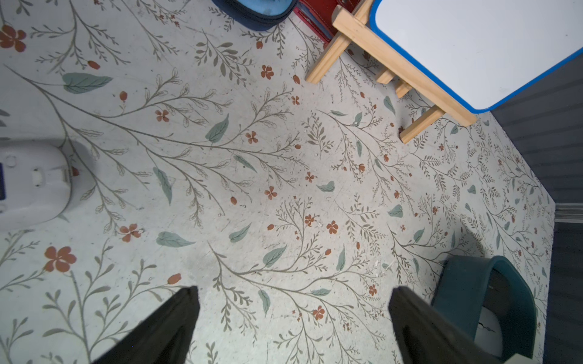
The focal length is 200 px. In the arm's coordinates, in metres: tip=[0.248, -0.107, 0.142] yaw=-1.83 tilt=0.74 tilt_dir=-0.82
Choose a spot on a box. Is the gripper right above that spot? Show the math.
Box: at (467, 277)
Spot straight below the gripper: (236, 250)
Offset right in the image ≈ 0.331 m
Offset up in the image ≈ -0.054 m
Image right, in the arm's axes = (cos(yaw), sin(yaw)) = (cos(-1.83), sin(-1.83)) = (-0.256, -0.967)
Image up, in the arm's axes = (-sin(yaw), cos(yaw)) = (0.967, -0.256)
Move = offset right × image right + offset up × image up = 0.331 × (-0.256, -0.967) + (-0.054) × (0.967, -0.256) = (-0.137, -0.306) m
Target = tip + move = (0.248, -0.107) + (-0.137, -0.306) = (0.111, -0.413) m
Distance to move = √((-0.137)² + (-0.306)²) = 0.335 m
Lined up (within 0.02 m)? 0.335 ≥ 0.02, so no
